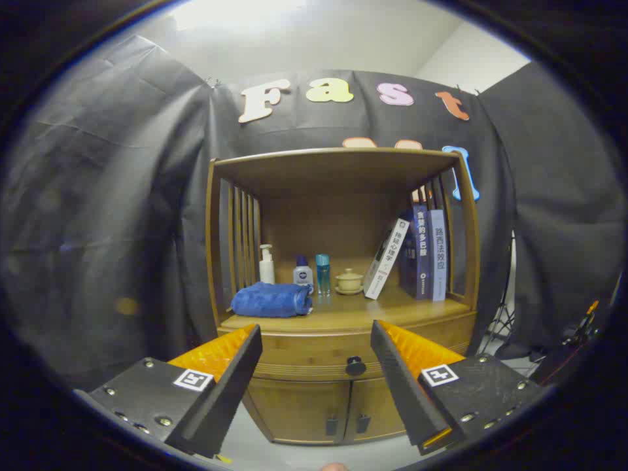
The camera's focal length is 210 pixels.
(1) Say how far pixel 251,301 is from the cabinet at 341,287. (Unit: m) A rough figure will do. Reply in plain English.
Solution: I get 0.29 m.
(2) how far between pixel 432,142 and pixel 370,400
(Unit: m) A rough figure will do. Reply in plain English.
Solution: They're about 1.11 m apart.
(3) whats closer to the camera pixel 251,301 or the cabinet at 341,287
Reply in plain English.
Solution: Pixel 251,301 is nearer.
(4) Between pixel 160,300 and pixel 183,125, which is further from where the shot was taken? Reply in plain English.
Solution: Looks like pixel 183,125.
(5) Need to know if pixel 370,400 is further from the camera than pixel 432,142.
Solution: Nope.
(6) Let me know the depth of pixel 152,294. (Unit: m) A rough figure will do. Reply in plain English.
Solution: About 0.55 m.
